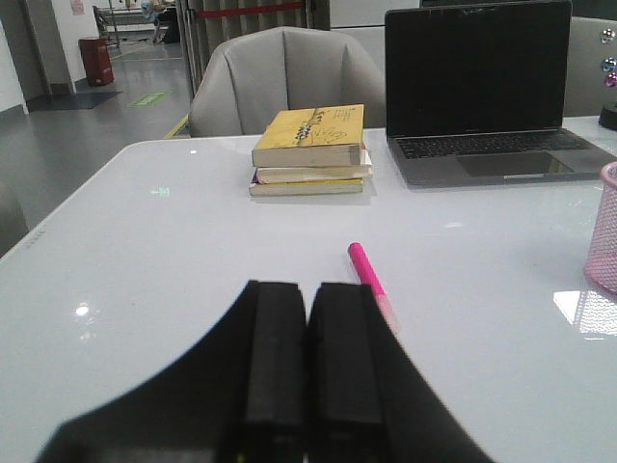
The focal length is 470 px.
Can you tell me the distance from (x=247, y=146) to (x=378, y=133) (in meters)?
0.241

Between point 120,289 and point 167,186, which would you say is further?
point 167,186

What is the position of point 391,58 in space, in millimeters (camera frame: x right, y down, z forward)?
(136, -251, 785)

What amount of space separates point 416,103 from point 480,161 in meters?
0.173

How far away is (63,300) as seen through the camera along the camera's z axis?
0.445m

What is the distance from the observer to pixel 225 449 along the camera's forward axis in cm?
6.3

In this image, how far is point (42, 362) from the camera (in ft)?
1.215

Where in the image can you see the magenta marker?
(369, 279)

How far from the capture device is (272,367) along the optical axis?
82mm

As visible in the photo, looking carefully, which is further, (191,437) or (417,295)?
(417,295)

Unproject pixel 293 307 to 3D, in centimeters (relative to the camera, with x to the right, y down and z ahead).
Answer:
(-0.3, 2.1, 10.4)

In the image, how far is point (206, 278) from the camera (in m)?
0.465

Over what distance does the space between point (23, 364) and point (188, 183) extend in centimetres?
36.7

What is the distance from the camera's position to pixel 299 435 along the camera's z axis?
0.070 meters

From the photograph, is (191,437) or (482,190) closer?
(191,437)

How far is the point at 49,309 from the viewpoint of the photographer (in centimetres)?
43.4

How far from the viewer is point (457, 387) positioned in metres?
0.326

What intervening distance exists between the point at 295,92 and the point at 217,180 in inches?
20.94
